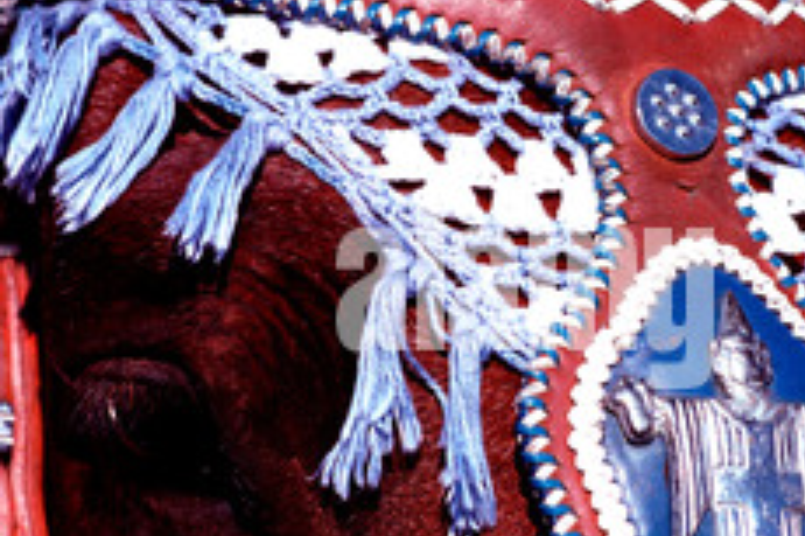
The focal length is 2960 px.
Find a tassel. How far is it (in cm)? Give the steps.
Pixel: (376, 390)
Edge pixels: (348, 495), (400, 253)
Size in pixels = √((400 − 348)² + (495 − 253)²) = 248 px
Actual size ≈ 9.0 cm
Distance from the camera = focal length × actual size ÷ size in pixels = 2960 × 9.0 ÷ 248 = 107.4 cm
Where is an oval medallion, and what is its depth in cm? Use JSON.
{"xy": [729, 499], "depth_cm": 107.5}
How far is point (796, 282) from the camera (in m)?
1.13
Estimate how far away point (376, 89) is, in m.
1.12
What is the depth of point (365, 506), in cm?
109.5
